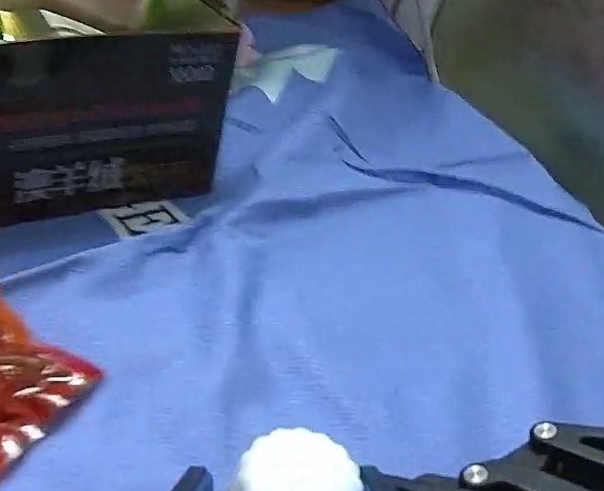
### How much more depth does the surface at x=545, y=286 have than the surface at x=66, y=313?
My estimate is 10.4 cm.

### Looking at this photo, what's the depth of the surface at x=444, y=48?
About 58.1 cm.

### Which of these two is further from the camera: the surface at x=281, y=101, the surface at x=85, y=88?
Farther: the surface at x=281, y=101

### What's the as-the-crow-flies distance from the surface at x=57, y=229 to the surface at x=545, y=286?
Around 24.4 cm, point to point.

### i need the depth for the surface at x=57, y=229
Roughly 25.1 cm.

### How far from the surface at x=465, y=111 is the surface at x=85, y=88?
My estimate is 32.5 cm.

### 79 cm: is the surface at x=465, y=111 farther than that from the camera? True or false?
False

